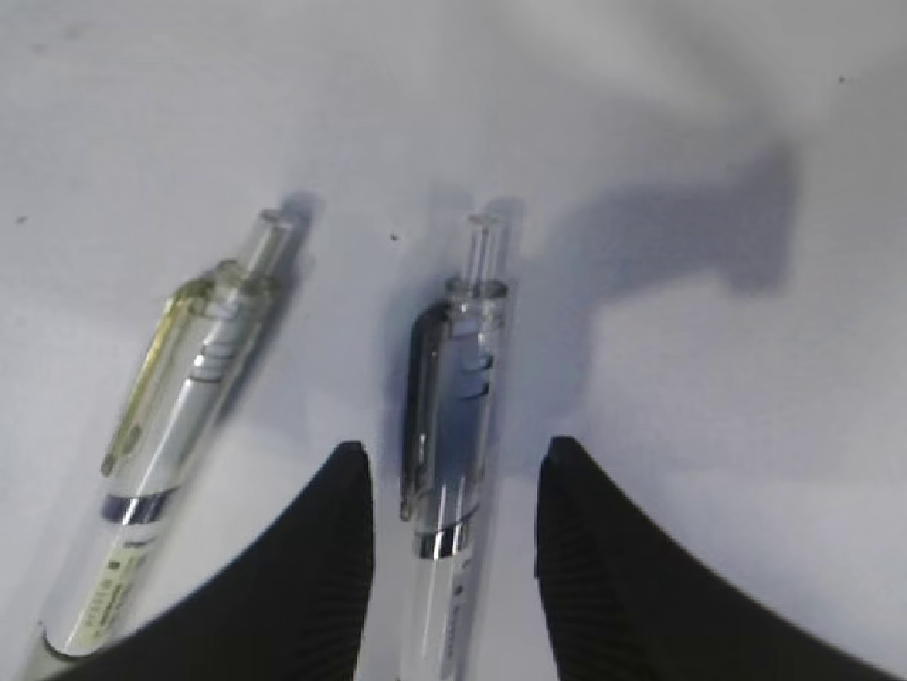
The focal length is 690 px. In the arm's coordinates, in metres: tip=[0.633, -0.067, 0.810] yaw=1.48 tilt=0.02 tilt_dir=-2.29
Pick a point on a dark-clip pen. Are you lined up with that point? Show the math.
Dark-clip pen: at (451, 441)
Spot straight below the gripper: (449, 452)
Gap right in the image: about 0.001 m
Gap up in the image: about 0.002 m
Image right, in the arm's axes = (cos(yaw), sin(yaw)) = (cos(1.48), sin(1.48)) = (0.091, 0.996)
Image up, in the arm's axes = (-sin(yaw), cos(yaw)) = (-0.996, 0.091)
Move = gap right * image right + gap up * image up = 0.001 * (0.091, 0.996) + 0.002 * (-0.996, 0.091) = (-0.002, 0.001) m
New position = tip + move = (0.633, -0.067) + (-0.002, 0.001) = (0.631, -0.066) m
Length of the move = sqrt((-0.002)^2 + 0.001^2) = 0.002 m
Lined up (within 0.02 m)? 0.002 < 0.02, so yes
